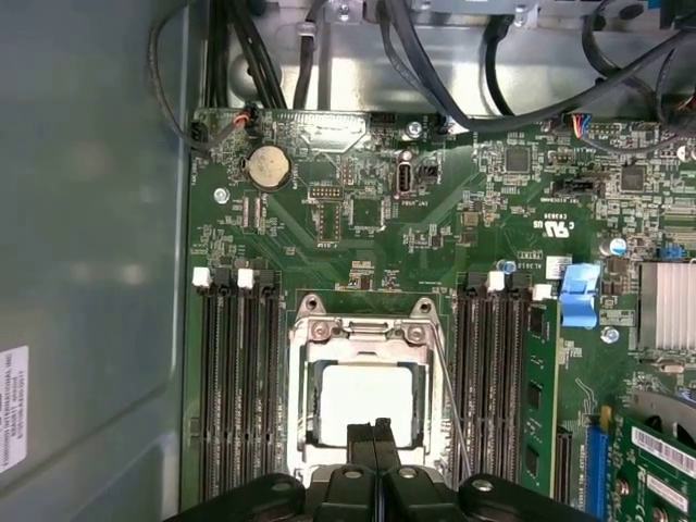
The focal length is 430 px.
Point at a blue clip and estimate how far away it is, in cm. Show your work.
Position in the image: (579, 295)
Opposite edges: (577, 327), (580, 263)
Size in the image = sqrt((580 - 577)^2 + (327 - 263)^2) = 64 px
Real size ≈ 3.1 cm
Distance = focal length * real size / size in the image = 430 * 3.1 / 64 = 20.8 cm
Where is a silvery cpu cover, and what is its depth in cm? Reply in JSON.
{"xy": [364, 332], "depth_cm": 20.8}
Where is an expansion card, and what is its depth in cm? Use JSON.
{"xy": [653, 458], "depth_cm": 17.2}
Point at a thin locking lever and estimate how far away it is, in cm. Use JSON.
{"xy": [451, 404], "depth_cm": 21.0}
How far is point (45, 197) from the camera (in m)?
0.116
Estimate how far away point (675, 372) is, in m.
0.211
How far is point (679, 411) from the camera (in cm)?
16.5
